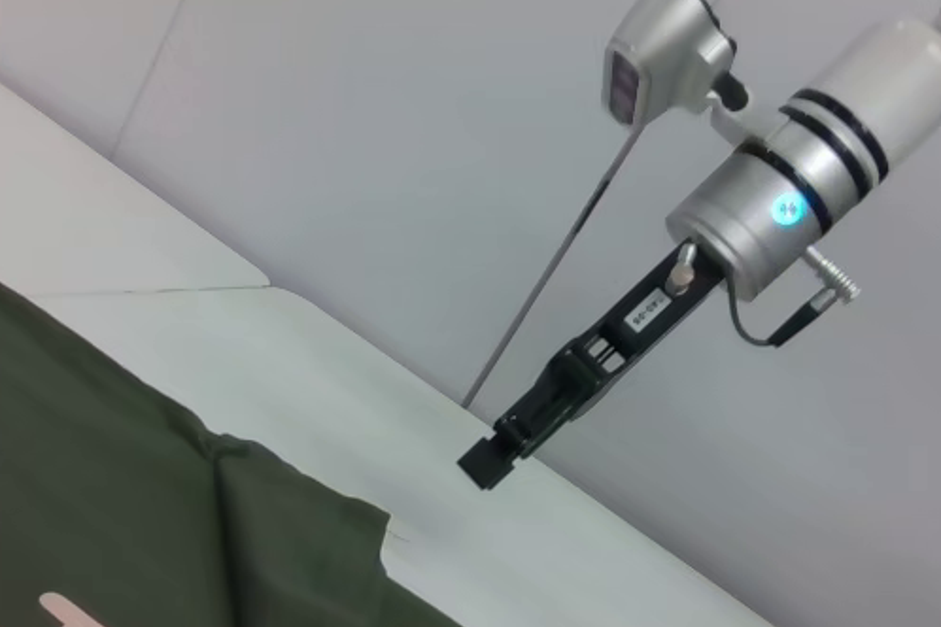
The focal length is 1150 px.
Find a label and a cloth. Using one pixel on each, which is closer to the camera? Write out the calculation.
Label: pixel (656, 303), depth: about 51.2 cm
Cloth: pixel (68, 620), depth: about 40.7 cm
Compare the depths: 40.7 < 51.2
Closer: cloth
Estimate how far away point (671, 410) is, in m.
0.831
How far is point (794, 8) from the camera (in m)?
0.765
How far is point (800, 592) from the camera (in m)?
0.815
